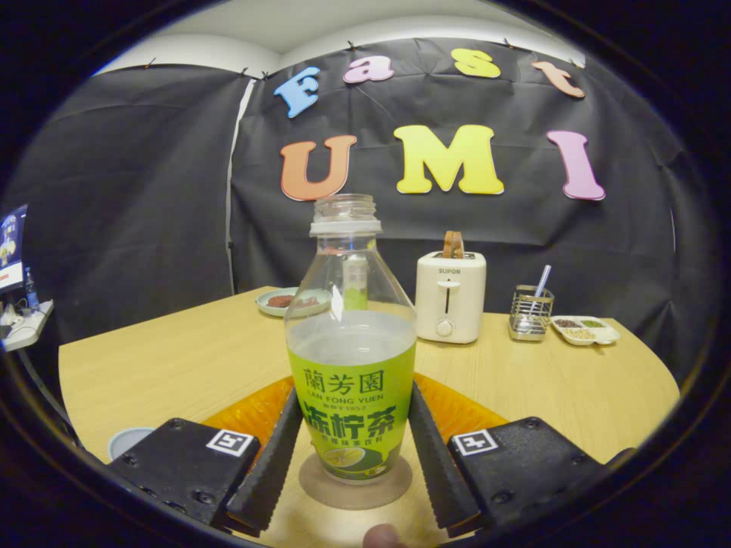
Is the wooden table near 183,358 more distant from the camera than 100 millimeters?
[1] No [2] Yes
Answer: 2
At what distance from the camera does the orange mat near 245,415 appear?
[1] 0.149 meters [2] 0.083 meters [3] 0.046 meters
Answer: 2
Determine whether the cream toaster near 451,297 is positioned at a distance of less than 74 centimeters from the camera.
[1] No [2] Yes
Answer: 2
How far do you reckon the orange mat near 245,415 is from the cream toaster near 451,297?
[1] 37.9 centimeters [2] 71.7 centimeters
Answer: 1
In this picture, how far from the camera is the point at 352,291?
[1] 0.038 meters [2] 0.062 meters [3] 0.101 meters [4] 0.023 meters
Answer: 3
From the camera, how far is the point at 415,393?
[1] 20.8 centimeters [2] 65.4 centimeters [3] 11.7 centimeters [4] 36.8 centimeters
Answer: 3
